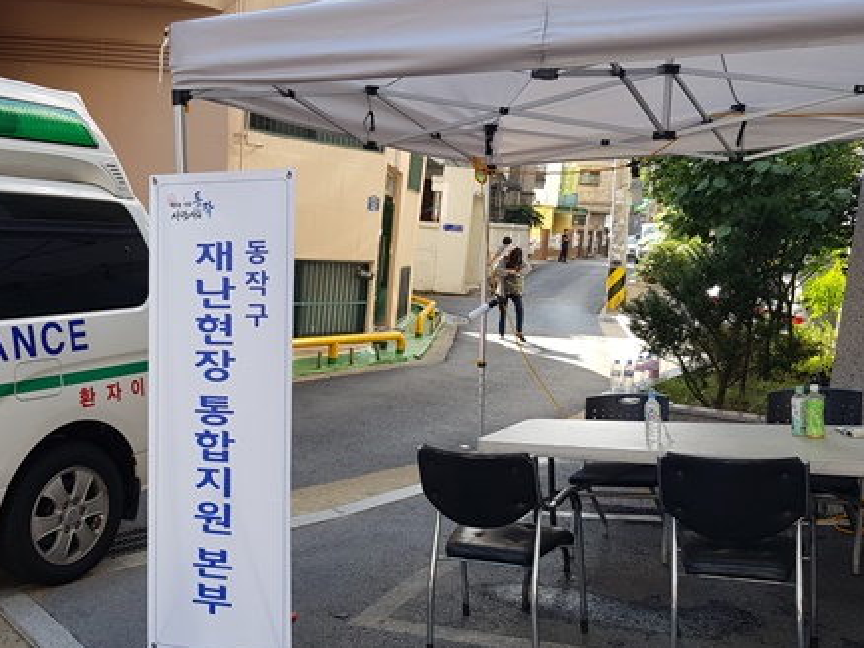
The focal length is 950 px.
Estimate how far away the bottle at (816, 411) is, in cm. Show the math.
Edges: (814, 383), (814, 439)
Actual span ≈ 21.9 cm
Span in pixels = 439 - 383 = 56 px
Distance from the camera = focal length · actual span / span in pixels = 950 · 21.9 / 56 = 371.5 cm
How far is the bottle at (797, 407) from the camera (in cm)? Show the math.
Edges: (798, 385), (797, 436)
Actual span ≈ 20.4 cm
Span in pixels = √((798 - 797)² + (436 - 385)²) = 51 px
Distance from the camera = focal length · actual span / span in pixels = 950 · 20.4 / 51 = 380.0 cm
